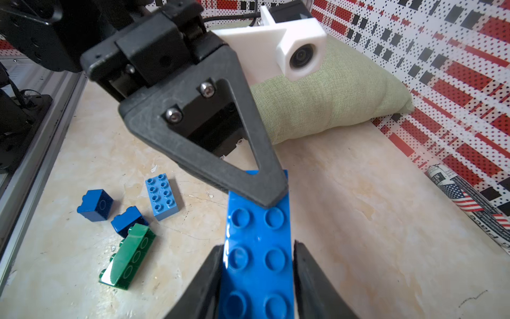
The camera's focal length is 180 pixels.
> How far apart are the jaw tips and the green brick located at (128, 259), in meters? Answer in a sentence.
The distance from the fingertips to the green brick located at (128, 259) is 0.205 meters.
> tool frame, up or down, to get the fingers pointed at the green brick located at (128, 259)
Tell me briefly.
Move down.
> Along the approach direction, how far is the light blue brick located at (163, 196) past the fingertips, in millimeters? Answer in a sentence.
Looking down the gripper's axis, the fingertips are behind the light blue brick located at (163, 196) by 160 millimeters.
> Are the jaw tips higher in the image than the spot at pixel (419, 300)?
Yes.
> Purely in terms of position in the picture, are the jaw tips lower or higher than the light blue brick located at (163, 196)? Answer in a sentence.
In the picture, the jaw tips appear lower than the light blue brick located at (163, 196).
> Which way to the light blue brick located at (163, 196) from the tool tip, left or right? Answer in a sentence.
From the hand's current position, the light blue brick located at (163, 196) is to the left.
